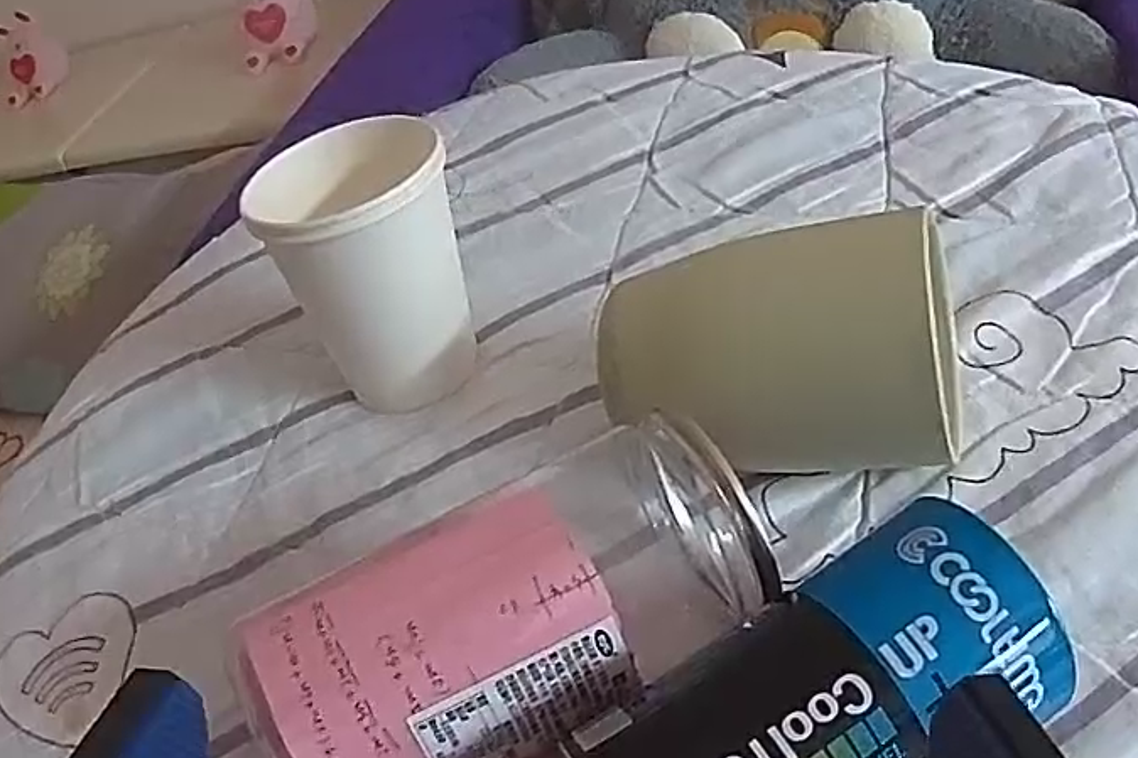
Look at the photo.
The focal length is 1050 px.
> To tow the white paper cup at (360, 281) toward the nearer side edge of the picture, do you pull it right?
No
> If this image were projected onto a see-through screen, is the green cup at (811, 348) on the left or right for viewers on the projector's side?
Right
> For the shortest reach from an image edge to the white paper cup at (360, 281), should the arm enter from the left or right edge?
Left
